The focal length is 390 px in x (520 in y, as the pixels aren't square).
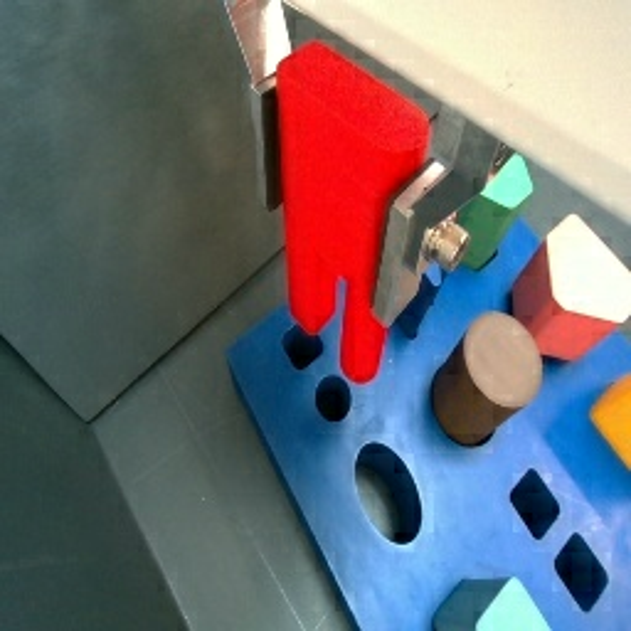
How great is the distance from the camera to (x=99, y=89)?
242 millimetres

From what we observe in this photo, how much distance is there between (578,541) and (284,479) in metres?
0.170

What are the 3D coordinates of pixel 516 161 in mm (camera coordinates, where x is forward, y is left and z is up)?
(246, -134, 75)

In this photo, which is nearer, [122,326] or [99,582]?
[99,582]

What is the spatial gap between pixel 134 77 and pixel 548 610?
1.109 feet

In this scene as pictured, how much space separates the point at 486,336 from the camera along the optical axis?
7.89 inches

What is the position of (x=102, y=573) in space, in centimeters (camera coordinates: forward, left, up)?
(20.2, 10.9, -10.1)

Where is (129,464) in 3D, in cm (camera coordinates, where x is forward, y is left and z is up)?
(26.6, 12.4, -7.6)

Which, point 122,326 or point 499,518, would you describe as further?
point 122,326

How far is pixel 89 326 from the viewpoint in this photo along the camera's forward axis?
259 mm

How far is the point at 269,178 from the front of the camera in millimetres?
148

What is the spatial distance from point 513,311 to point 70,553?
0.917ft

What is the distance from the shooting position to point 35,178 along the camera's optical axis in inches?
9.14

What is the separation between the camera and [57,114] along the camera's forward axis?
23.3cm

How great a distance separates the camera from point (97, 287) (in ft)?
0.847

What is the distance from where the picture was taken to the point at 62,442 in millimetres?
236

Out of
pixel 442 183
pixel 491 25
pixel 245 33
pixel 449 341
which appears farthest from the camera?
pixel 449 341

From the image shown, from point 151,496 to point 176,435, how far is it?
3.4 centimetres

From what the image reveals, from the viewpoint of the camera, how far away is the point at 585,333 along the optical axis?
0.221 meters

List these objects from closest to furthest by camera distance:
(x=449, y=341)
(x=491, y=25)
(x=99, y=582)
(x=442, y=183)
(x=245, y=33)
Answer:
(x=491, y=25), (x=442, y=183), (x=245, y=33), (x=99, y=582), (x=449, y=341)

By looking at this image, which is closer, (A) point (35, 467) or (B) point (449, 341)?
(A) point (35, 467)

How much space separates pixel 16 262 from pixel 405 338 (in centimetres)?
24.6

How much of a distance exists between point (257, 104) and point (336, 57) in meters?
0.029
